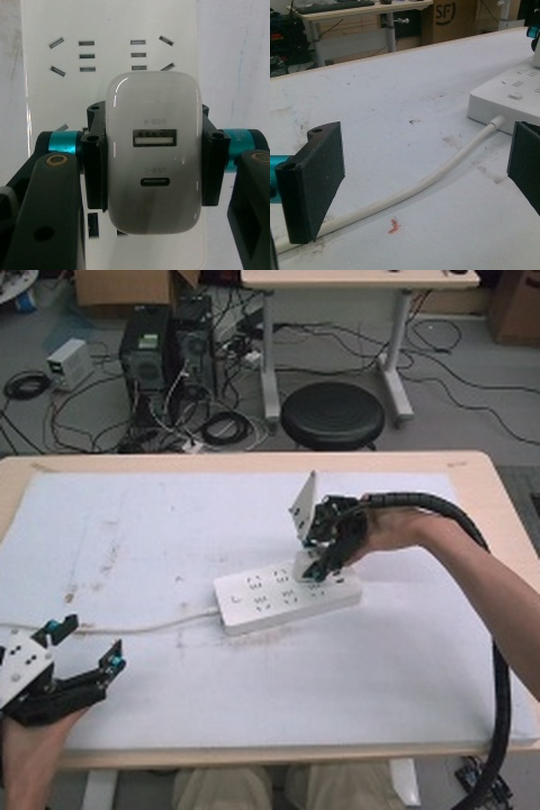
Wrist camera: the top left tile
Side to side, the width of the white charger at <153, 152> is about 3.3 cm.
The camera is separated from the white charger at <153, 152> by 8.7 cm.
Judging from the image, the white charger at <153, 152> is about 6.0 cm long.
